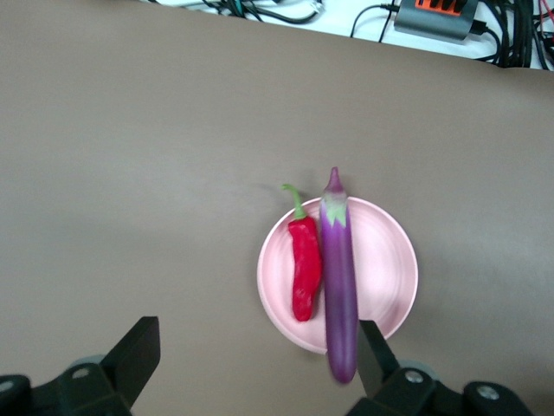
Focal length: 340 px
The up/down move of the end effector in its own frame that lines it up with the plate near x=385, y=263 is 3 centimetres down.
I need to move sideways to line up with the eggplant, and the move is 8 centimetres right.
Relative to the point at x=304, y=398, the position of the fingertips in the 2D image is higher.
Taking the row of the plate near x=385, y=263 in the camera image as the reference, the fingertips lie below it.
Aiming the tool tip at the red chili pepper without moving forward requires 4 centimetres right and 2 centimetres up.
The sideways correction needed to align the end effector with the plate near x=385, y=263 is 15 centimetres right.
